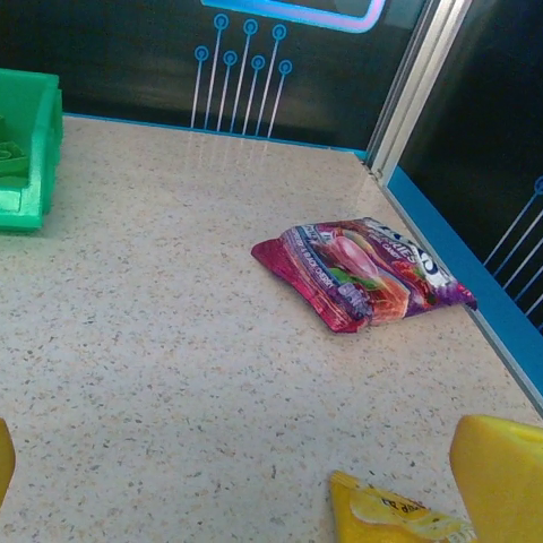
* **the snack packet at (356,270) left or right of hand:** Right
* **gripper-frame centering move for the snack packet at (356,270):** 10.1 cm to the right, 7.8 cm down
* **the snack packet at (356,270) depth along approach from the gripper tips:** 24.5 cm
